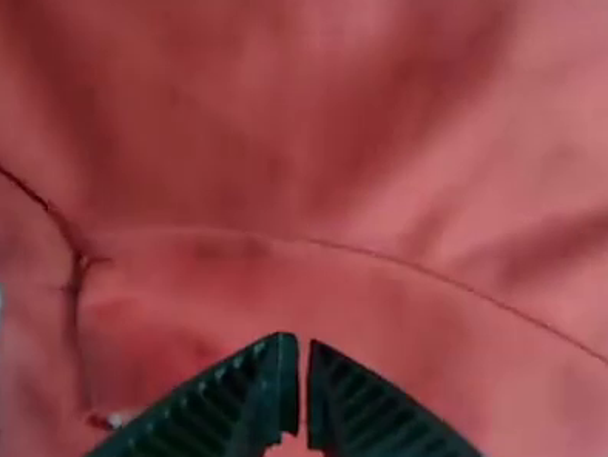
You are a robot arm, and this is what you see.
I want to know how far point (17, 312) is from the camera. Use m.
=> 0.167 meters.
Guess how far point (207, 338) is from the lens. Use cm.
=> 16.8 centimeters.
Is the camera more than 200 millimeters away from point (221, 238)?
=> No.
